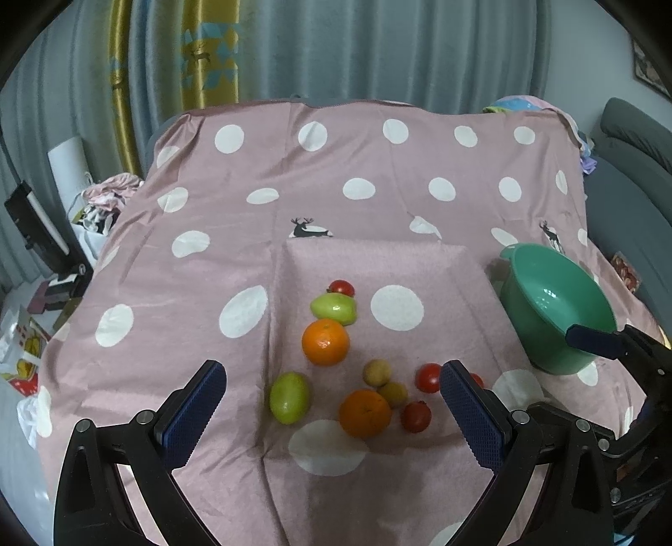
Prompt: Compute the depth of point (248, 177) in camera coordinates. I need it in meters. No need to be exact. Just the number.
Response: 0.52

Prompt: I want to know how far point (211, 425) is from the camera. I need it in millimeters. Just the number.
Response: 193

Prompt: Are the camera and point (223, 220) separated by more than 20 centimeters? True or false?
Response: True

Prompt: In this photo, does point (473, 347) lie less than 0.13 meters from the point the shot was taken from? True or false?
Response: False

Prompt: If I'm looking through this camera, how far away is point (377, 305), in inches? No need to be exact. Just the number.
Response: 12

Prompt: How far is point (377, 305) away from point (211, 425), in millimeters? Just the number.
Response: 226

